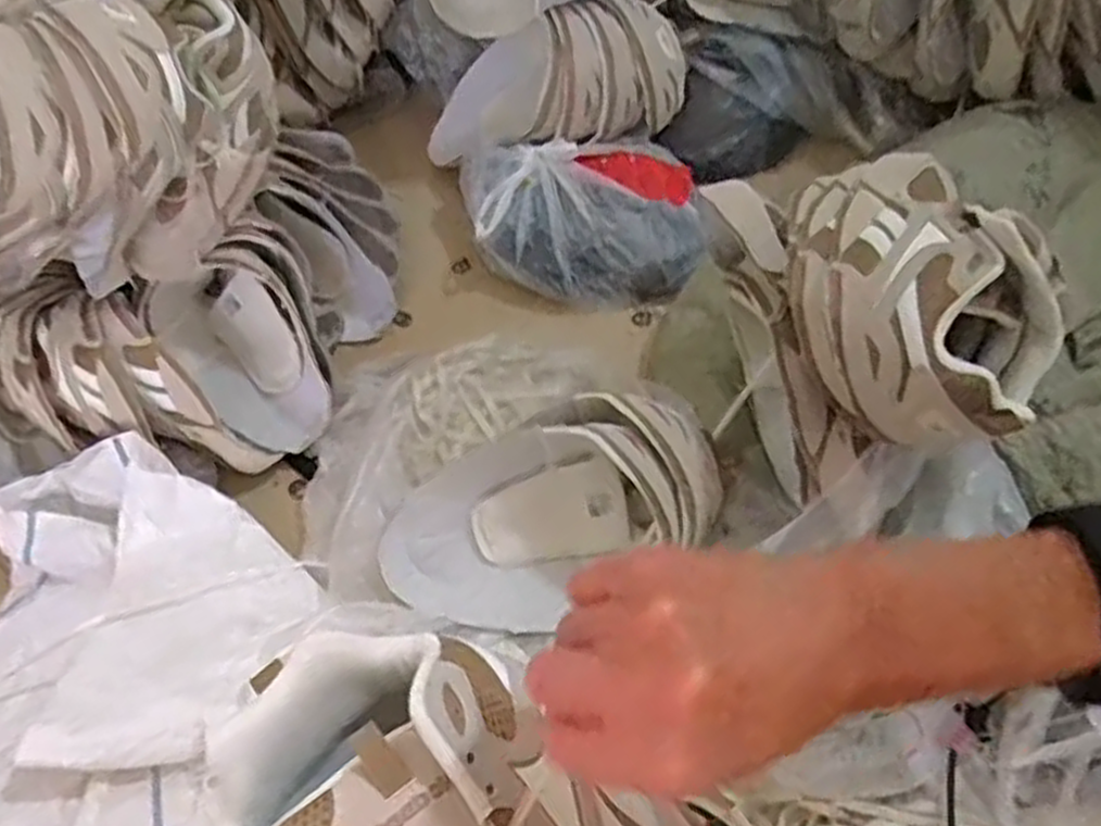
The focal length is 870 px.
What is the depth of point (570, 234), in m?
0.932
